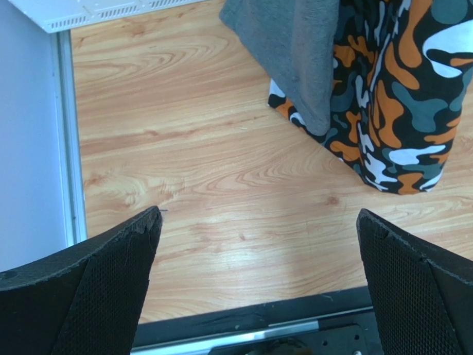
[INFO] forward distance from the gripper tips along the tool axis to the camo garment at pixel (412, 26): 14 centimetres
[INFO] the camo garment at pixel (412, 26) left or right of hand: right
